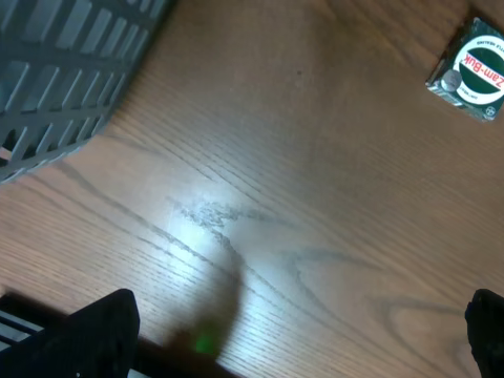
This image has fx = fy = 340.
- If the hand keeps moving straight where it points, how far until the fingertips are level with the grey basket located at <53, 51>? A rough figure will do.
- Approximately 10 cm.
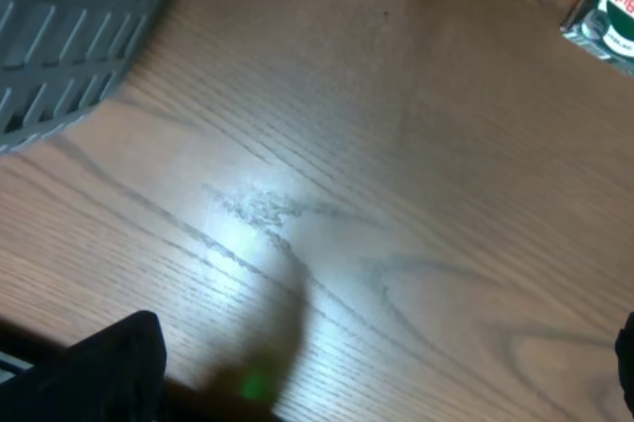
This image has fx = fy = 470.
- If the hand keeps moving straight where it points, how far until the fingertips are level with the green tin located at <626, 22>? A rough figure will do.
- Approximately 23 cm.
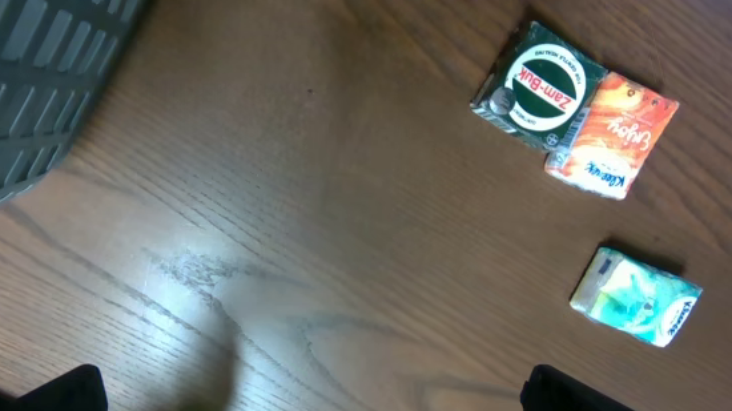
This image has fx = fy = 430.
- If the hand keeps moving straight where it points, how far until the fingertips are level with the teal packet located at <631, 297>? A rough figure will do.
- Approximately 20 cm.
